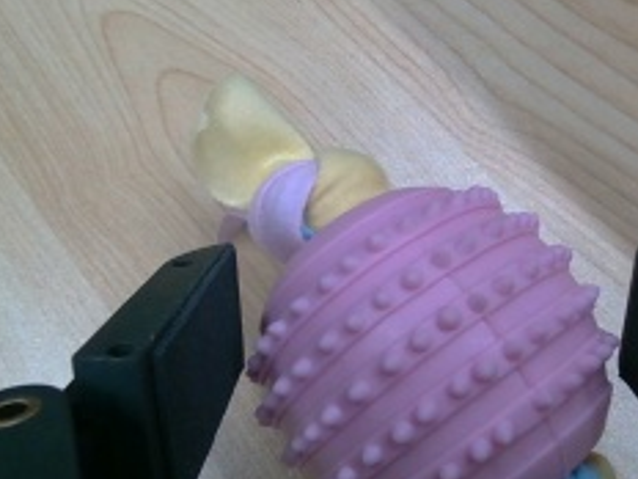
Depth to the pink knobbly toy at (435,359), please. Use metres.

Its depth is about 0.066 metres.

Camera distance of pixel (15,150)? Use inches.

Estimated at 6.4 inches.

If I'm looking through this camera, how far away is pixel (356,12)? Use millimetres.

Approximately 174 millimetres.

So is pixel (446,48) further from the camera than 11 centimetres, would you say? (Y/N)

Y

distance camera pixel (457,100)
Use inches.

I'd say 6.1 inches.

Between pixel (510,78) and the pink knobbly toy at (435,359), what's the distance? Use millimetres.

It's about 114 millimetres.

